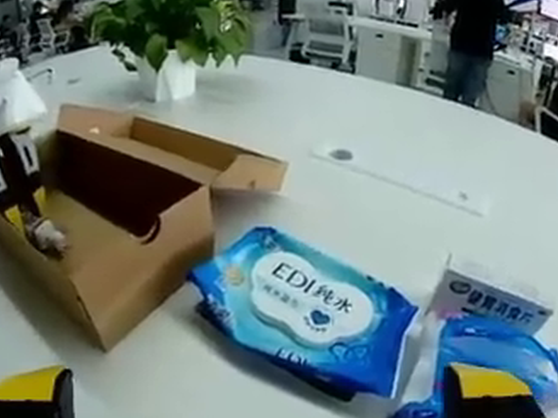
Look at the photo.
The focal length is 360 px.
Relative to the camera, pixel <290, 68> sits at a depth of 43.2 in.
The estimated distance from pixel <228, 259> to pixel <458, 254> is 10.8 in.
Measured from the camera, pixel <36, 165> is 14.0 in away.
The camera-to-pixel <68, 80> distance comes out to 40.0 in.
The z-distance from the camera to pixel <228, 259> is 12.1 in.
